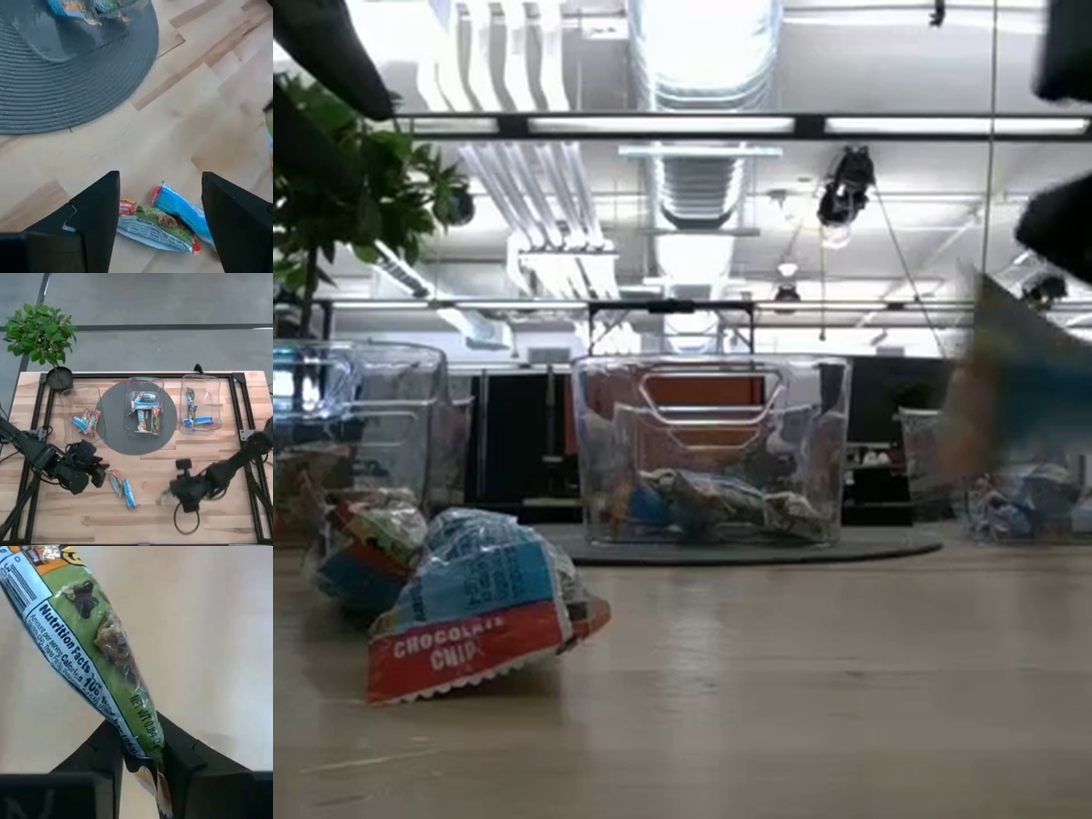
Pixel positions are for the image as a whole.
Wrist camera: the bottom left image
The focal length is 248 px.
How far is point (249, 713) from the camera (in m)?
0.16
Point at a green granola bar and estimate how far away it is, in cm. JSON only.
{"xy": [82, 653], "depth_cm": 7.6}
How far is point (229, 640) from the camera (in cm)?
16.1
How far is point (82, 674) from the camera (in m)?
0.08
